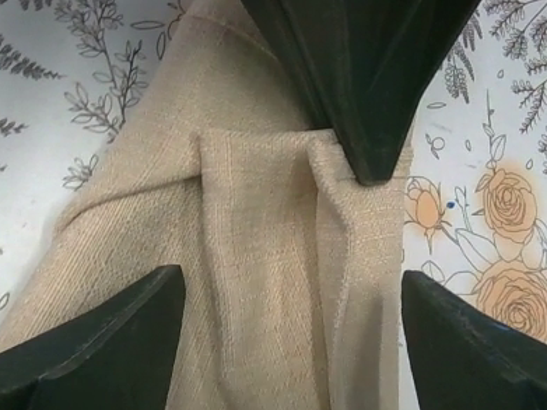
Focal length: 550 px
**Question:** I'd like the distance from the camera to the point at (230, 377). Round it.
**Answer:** Approximately 6 inches.

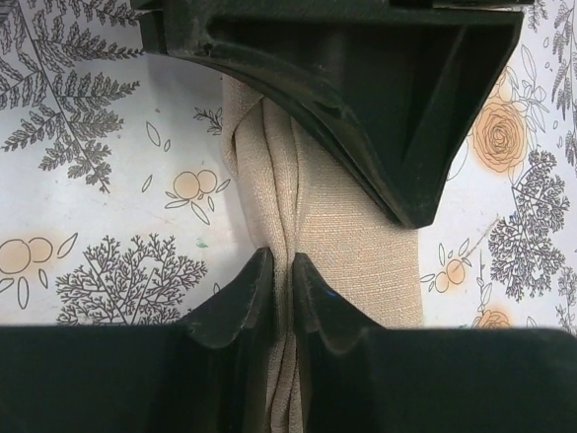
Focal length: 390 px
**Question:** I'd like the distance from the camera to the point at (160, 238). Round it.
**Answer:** Approximately 5 inches.

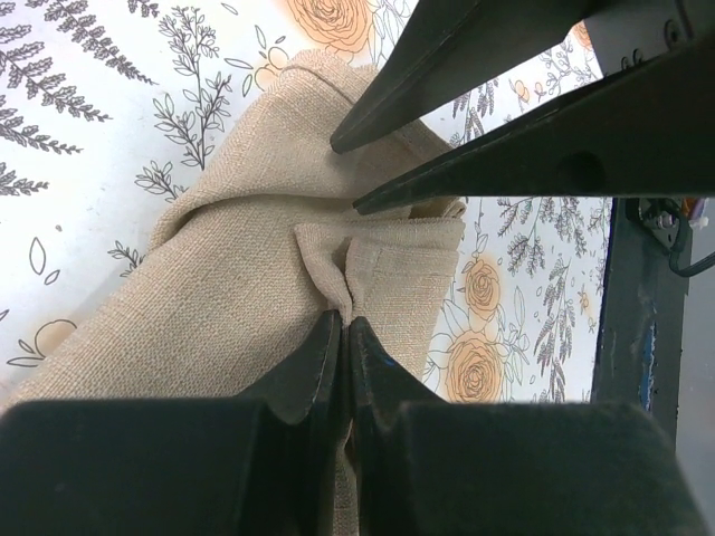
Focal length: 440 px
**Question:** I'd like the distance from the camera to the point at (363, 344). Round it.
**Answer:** Approximately 4 inches.

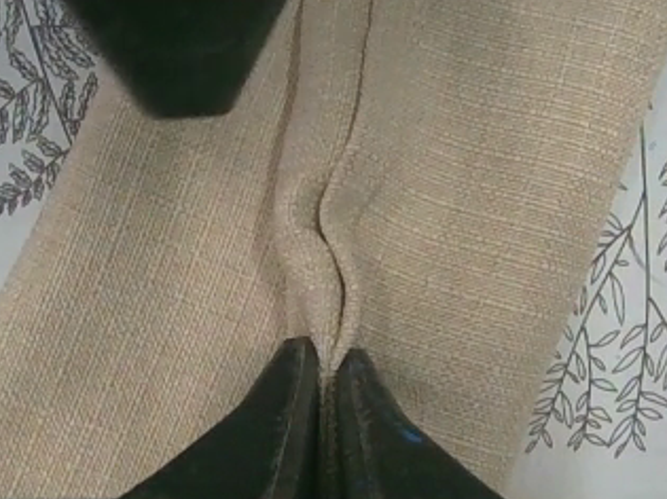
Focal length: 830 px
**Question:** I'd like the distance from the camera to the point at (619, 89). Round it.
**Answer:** Approximately 6 inches.

